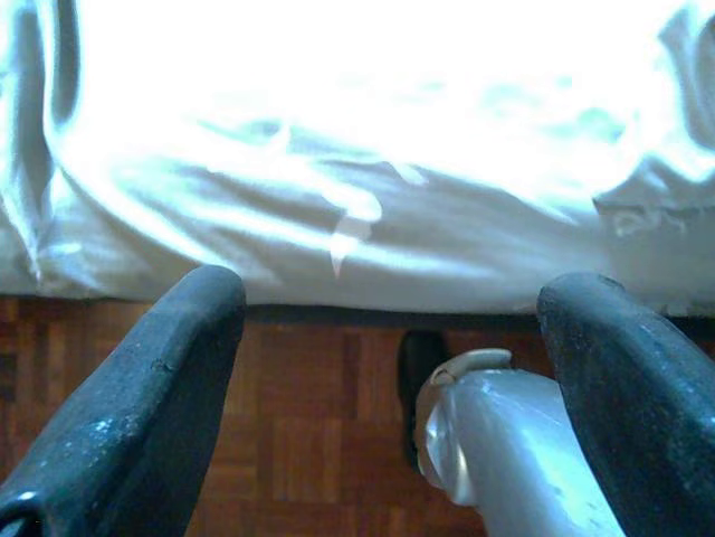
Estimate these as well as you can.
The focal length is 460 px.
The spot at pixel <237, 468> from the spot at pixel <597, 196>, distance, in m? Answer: Close to 0.678 metres.
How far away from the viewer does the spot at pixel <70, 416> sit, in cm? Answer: The depth is 5.7 centimetres.
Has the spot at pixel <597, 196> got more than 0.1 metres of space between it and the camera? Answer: yes
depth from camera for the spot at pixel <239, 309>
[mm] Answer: It's about 97 millimetres away.
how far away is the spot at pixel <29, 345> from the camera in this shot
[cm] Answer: I'd say 69.5 centimetres.
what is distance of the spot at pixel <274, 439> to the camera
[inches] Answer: The spot at pixel <274, 439> sits about 27.6 inches away.
